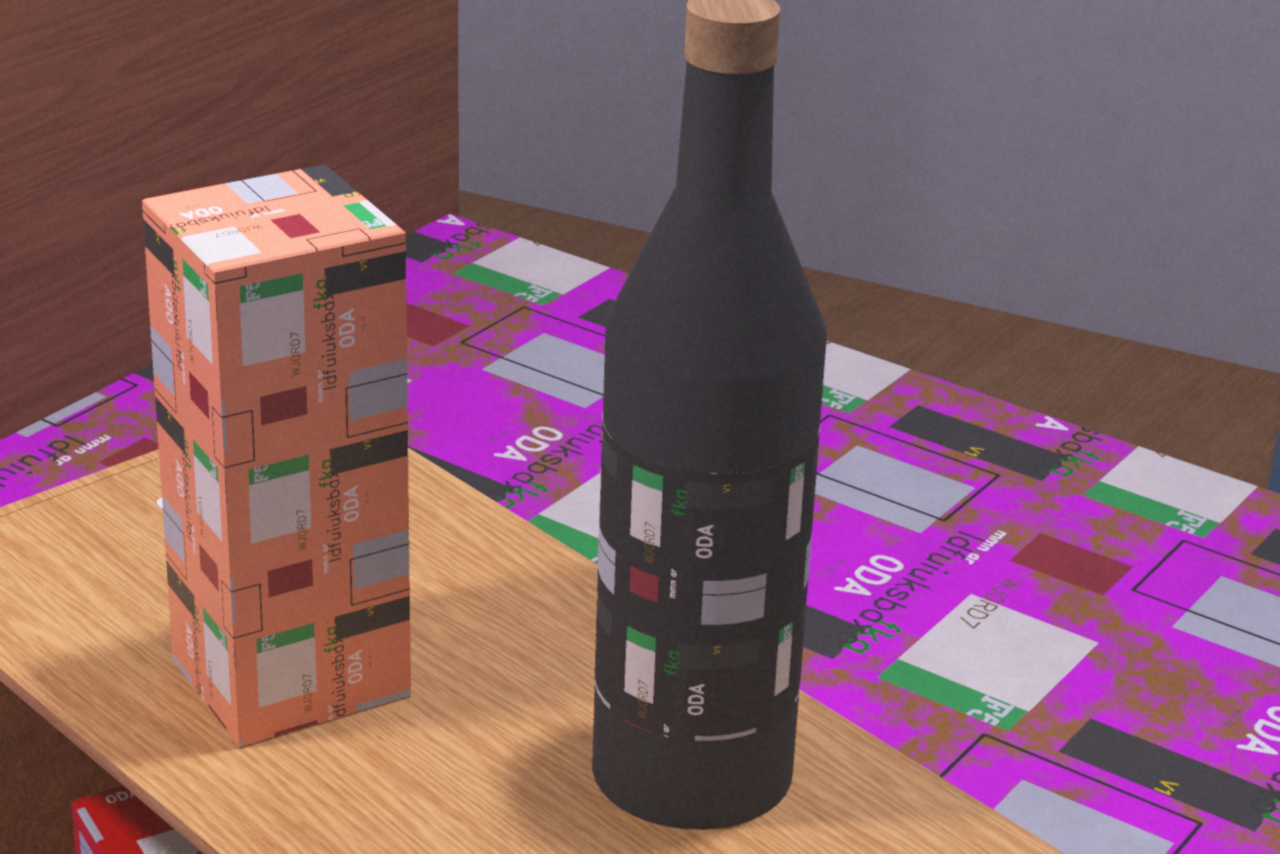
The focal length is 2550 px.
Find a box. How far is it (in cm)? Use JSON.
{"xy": [282, 447], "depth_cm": 91.4}
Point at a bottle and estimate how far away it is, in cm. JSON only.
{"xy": [709, 463], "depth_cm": 85.7}
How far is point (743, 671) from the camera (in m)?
0.901
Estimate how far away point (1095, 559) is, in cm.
165.5
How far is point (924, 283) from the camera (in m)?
3.977
